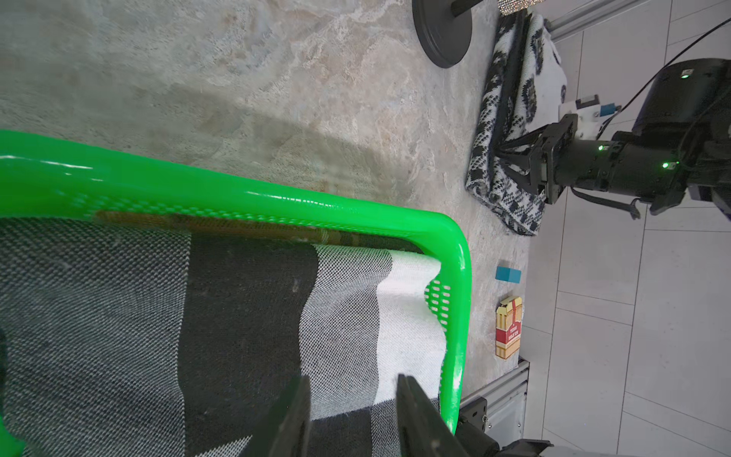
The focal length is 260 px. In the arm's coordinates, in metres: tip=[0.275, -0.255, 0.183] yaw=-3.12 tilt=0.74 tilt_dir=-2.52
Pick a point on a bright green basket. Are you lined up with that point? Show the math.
Bright green basket: at (277, 197)
Going straight down, the gripper lands at: (275, 305)
Error right in the picture ≈ -0.002 m
Error up in the picture ≈ 0.066 m
Picture right, in the arm's axes = (cos(yaw), sin(yaw)) = (cos(-3.12), sin(-3.12)) = (-1.000, -0.022)
Picture up, in the arm's axes = (-sin(yaw), cos(yaw)) = (0.022, -1.000)
Move = error right * picture right + error up * picture up = -0.002 * (-1.000, -0.022) + 0.066 * (0.022, -1.000) = (0.003, -0.066) m
New position = tip + move = (0.275, -0.255) + (0.003, -0.066) = (0.278, -0.321) m
Distance to move = sqrt(0.003^2 + (-0.066)^2) = 0.066 m
Lined up (within 0.02 m)? 0.066 >= 0.02, so no
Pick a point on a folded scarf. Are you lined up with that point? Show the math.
Folded scarf: at (237, 316)
Going straight down, the gripper lands at: (275, 305)
Error right in the picture ≈ -0.023 m
Error up in the picture ≈ -0.003 m
Picture right, in the arm's axes = (cos(yaw), sin(yaw)) = (cos(-3.12), sin(-3.12)) = (-1.000, -0.022)
Picture up, in the arm's axes = (-sin(yaw), cos(yaw)) = (0.022, -1.000)
Move = error right * picture right + error up * picture up = -0.023 * (-1.000, -0.022) + (-0.003) * (0.022, -1.000) = (0.023, 0.004) m
New position = tip + move = (0.275, -0.255) + (0.023, 0.004) = (0.298, -0.251) m
Distance to move = sqrt(0.023^2 + 0.004^2) = 0.023 m
Lined up (within 0.02 m)? 0.023 >= 0.02, so no
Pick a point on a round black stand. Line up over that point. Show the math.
Round black stand: at (443, 32)
Going straight down, the gripper lands at: (275, 305)
Error right in the picture ≈ 0.248 m
Error up in the picture ≈ 0.278 m
Picture right, in the arm's axes = (cos(yaw), sin(yaw)) = (cos(-3.12), sin(-3.12)) = (-1.000, -0.022)
Picture up, in the arm's axes = (-sin(yaw), cos(yaw)) = (0.022, -1.000)
Move = error right * picture right + error up * picture up = 0.248 * (-1.000, -0.022) + 0.278 * (0.022, -1.000) = (-0.242, -0.283) m
New position = tip + move = (0.275, -0.255) + (-0.242, -0.283) = (0.033, -0.538) m
Distance to move = sqrt((-0.242)^2 + (-0.283)^2) = 0.372 m
Lined up already (within 0.02 m)? 0.372 >= 0.02, so no
